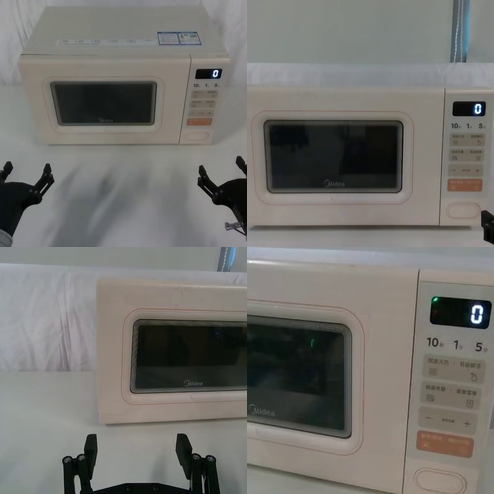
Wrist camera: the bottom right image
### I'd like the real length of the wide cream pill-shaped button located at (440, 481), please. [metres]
0.06 m

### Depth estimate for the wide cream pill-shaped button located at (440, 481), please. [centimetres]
35 cm

